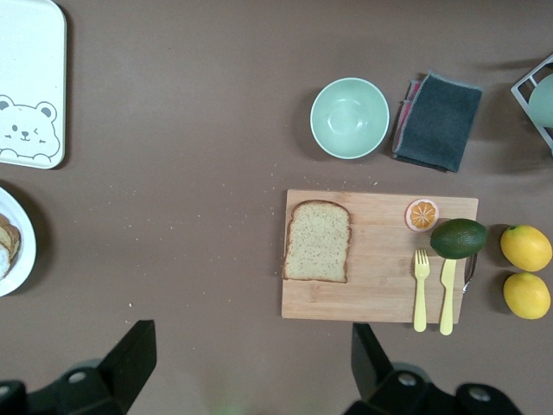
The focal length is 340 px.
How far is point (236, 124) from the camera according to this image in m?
0.559

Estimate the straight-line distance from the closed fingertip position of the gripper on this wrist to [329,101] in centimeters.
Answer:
43.6

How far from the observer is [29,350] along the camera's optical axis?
2.118 ft

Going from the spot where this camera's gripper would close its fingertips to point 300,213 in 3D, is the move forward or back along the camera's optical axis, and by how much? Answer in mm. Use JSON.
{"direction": "forward", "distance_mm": 399}

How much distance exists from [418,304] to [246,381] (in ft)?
1.185

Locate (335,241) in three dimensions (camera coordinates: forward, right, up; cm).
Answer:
(58.1, 9.9, -5.7)

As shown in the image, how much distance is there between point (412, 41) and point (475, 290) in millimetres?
450

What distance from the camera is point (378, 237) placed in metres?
0.579

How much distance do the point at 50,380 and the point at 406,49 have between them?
35.35 inches

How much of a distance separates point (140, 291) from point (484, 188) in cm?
64.4

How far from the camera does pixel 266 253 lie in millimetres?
602

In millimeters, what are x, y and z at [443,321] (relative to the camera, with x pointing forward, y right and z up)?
(604, 300, -204)

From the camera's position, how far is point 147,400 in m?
0.666

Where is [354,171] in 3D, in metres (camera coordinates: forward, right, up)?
(0.572, 0.130, 0.064)

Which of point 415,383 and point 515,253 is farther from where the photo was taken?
point 515,253

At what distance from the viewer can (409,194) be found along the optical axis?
22.67 inches

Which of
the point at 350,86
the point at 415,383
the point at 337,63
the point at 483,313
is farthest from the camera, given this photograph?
the point at 483,313

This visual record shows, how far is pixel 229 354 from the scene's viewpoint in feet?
2.111

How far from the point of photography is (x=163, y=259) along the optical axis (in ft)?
1.992

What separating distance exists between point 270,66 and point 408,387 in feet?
1.731

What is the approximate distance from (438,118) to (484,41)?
0.142 m

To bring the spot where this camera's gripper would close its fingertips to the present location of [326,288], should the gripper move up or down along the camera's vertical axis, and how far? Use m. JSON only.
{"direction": "down", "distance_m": 0.083}

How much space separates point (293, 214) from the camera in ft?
1.855

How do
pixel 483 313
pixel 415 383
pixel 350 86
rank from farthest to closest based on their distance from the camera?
pixel 483 313
pixel 350 86
pixel 415 383

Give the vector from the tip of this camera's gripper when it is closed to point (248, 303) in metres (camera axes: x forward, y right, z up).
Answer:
(0.458, -0.046, -0.117)

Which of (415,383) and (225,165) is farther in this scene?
(225,165)

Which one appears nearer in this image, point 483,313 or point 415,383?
point 415,383
